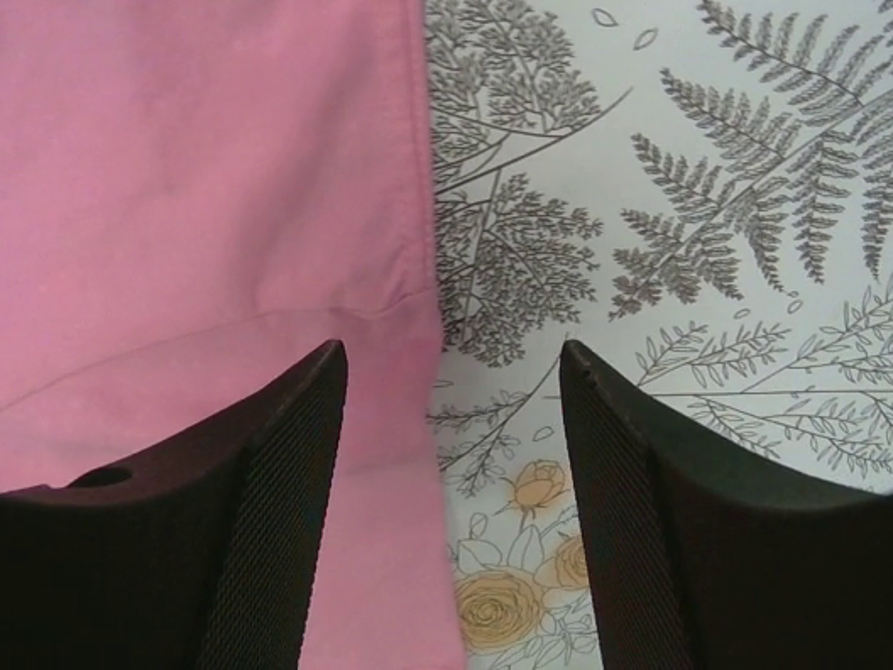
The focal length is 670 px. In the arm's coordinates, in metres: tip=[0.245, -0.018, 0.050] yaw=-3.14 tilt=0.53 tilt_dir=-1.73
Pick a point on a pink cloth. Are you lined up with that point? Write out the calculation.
Pink cloth: at (173, 158)
Where the gripper would land: (440, 291)
Gap right in the image ≈ -0.067 m
Gap up in the image ≈ 0.038 m
Image right, in the arm's axes = (cos(yaw), sin(yaw)) = (cos(-3.14), sin(-3.14)) = (-1.000, -0.002)
Image up, in the arm's axes = (-sin(yaw), cos(yaw)) = (0.002, -1.000)
Move = gap right × image right + gap up × image up = -0.067 × (-1.000, -0.002) + 0.038 × (0.002, -1.000) = (0.067, -0.038) m
Target = tip + move = (0.245, -0.018) + (0.067, -0.038) = (0.312, -0.056) m
Distance to move = √(0.067² + (-0.038)²) = 0.077 m
Lined up (within 0.02 m)? 0.077 ≥ 0.02, so no
